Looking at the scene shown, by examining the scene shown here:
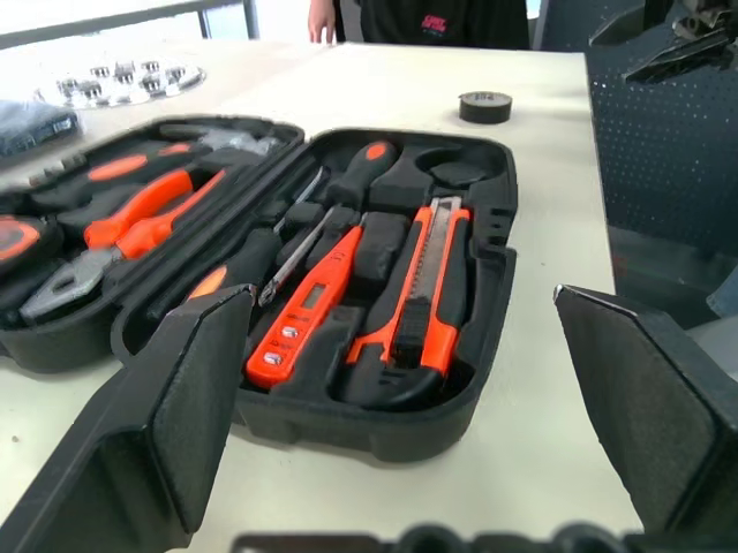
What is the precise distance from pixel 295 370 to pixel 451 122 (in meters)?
0.339

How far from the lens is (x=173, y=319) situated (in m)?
0.077

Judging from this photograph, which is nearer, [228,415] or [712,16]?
[228,415]

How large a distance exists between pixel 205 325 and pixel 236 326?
1.8 cm

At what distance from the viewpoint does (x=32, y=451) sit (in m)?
0.155

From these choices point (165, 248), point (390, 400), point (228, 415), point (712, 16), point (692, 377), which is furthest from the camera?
point (712, 16)

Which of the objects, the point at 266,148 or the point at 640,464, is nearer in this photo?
the point at 640,464

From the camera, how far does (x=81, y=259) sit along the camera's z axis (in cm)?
21.1

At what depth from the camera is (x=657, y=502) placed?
0.225ft

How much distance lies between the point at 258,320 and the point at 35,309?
0.089 meters

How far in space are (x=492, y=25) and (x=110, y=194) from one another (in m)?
0.863

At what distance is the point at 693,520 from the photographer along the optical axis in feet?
0.205

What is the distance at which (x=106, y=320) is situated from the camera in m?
0.182

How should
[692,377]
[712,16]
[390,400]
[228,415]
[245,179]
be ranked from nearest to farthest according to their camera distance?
[692,377], [228,415], [390,400], [245,179], [712,16]

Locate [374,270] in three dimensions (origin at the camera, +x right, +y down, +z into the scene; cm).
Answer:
(0.4, -0.4, 21.0)

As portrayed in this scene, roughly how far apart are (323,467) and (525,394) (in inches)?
3.10

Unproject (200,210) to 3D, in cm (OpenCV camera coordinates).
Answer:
(-8.7, -3.6, 24.0)

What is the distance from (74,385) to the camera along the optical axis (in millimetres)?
179

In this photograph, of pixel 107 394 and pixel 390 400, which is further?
pixel 390 400

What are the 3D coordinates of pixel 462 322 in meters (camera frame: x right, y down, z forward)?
(0.038, 0.017, 0.180)

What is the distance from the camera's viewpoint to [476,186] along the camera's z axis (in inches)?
10.56

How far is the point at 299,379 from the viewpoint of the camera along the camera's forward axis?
15.4 cm

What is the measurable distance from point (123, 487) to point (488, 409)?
0.132 m
